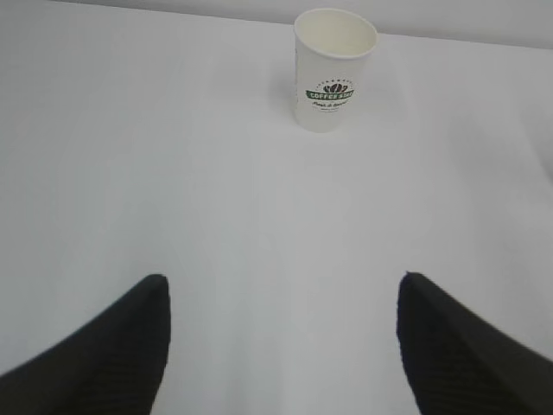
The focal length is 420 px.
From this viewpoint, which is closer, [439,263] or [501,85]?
[439,263]

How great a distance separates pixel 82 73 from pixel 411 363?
55.3 cm

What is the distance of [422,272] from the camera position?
39.8cm

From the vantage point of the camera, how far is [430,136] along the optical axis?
0.525m

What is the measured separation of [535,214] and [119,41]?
1.845 ft

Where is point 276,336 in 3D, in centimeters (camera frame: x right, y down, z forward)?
(-0.1, 11.8, 35.1)

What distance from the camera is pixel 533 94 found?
0.593 meters

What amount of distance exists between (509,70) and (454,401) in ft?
2.166

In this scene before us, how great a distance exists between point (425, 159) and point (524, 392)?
458mm

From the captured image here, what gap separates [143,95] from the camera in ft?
1.728

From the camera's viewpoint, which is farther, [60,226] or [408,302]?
[60,226]

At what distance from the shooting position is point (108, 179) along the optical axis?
0.440 m

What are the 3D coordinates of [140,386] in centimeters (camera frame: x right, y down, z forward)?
(-2.9, 4.1, 9.1)

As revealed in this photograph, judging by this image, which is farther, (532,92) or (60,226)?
(532,92)

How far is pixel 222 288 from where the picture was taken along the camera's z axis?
0.374 m

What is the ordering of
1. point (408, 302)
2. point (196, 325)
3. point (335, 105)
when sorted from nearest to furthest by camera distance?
point (408, 302), point (196, 325), point (335, 105)

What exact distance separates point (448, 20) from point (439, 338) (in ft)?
2.294

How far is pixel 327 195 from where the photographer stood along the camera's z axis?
451 mm

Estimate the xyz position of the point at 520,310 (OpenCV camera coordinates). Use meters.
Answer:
(0.218, 0.105, 0.383)

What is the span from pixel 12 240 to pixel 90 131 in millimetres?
148

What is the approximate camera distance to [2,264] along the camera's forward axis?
37.2 cm

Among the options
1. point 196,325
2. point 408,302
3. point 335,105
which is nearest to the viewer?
point 408,302

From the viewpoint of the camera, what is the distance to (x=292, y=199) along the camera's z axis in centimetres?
44.3
